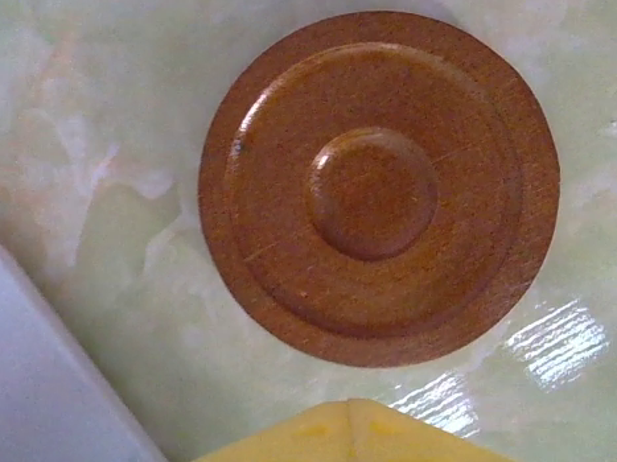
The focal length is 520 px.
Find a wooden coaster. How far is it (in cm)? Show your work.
Position in the image: (381, 164)
Opposite edges: (200, 189), (558, 189)
Apparent size = 558 − 200 = 358 px
Actual size ≈ 10.8 cm
Distance from the camera = focal length × actual size / apparent size = 520 × 10.8 / 358 = 15.7 cm
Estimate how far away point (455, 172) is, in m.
0.154
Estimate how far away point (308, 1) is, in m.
0.160
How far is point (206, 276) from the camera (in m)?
0.177
